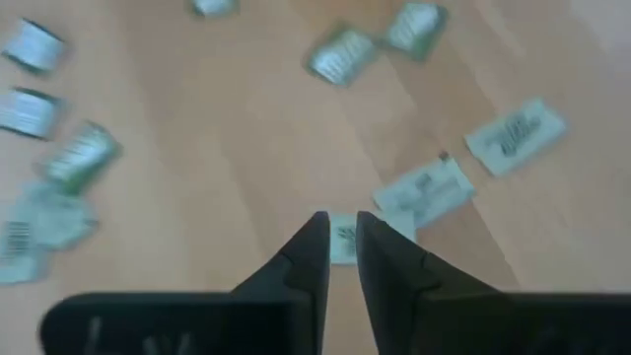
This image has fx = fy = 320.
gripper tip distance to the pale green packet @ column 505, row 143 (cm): 16.1
